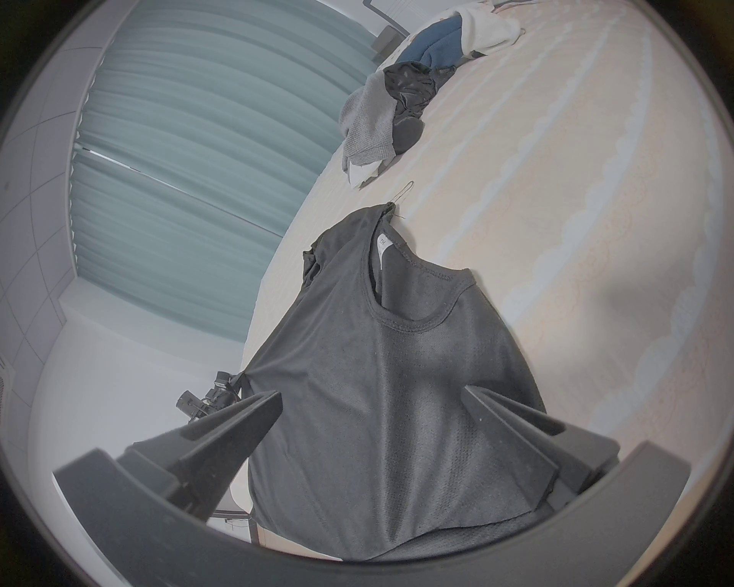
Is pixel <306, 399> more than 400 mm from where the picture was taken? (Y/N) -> N
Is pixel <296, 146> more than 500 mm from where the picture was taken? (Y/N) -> Y
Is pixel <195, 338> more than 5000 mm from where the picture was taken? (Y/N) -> N
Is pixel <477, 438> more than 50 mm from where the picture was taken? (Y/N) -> Y
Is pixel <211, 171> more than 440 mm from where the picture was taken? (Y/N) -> Y
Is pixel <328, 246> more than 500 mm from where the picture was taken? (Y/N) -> N
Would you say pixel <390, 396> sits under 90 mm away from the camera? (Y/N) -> N
